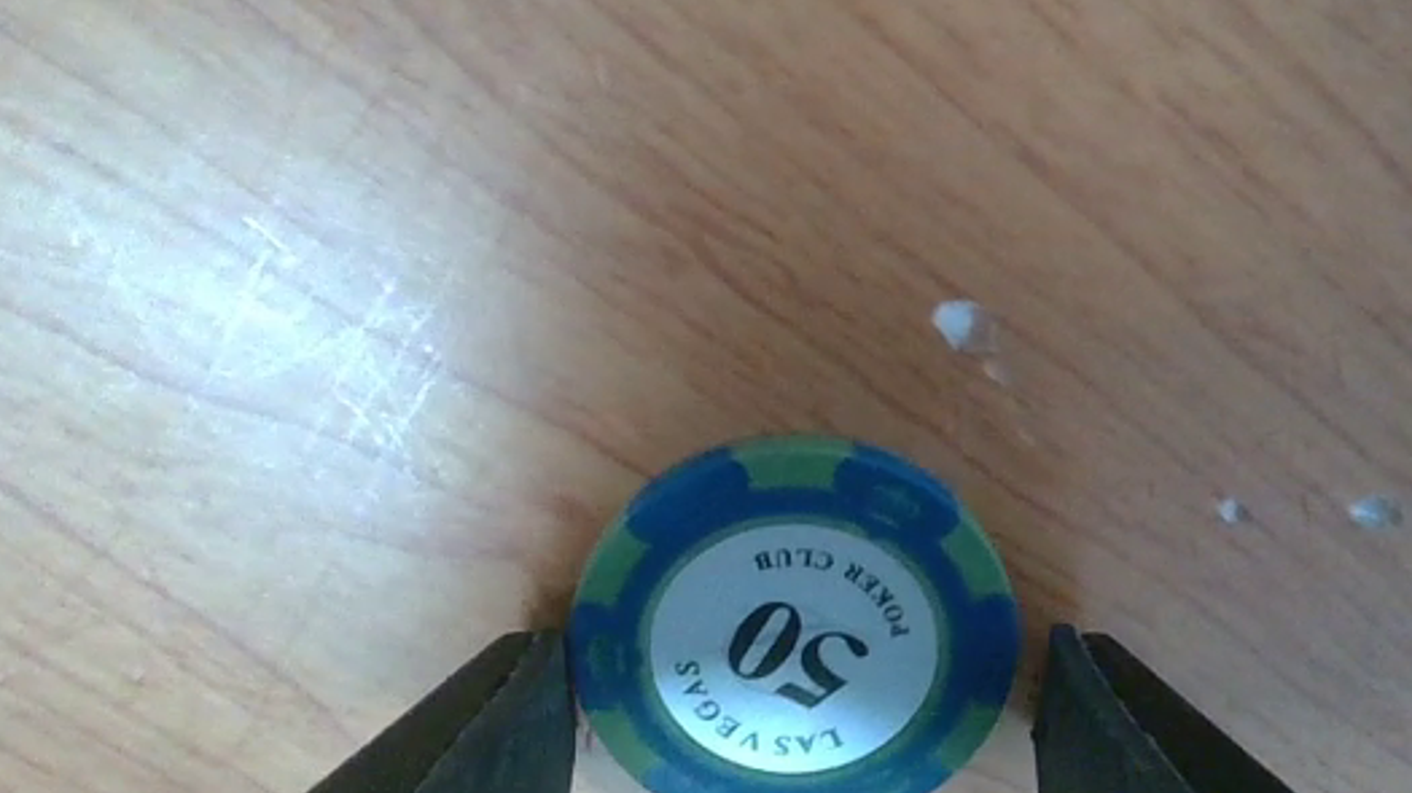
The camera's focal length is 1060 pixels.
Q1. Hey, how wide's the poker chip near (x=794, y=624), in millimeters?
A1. My estimate is 39 mm.

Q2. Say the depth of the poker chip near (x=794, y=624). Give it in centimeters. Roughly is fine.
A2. Around 9 cm.

